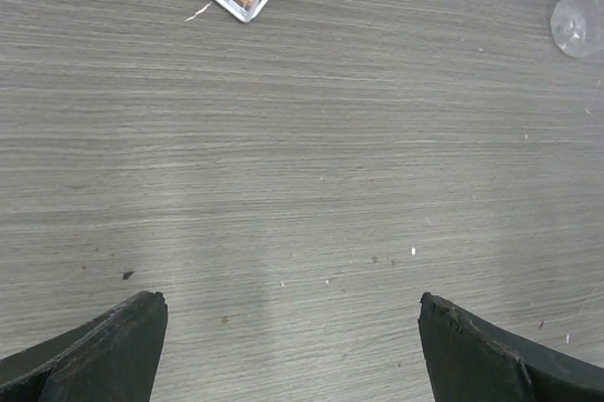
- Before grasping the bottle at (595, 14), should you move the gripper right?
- Yes.
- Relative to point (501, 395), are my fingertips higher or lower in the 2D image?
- Higher.
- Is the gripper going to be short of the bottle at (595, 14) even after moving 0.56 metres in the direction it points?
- No.
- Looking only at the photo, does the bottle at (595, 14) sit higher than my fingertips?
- Yes.
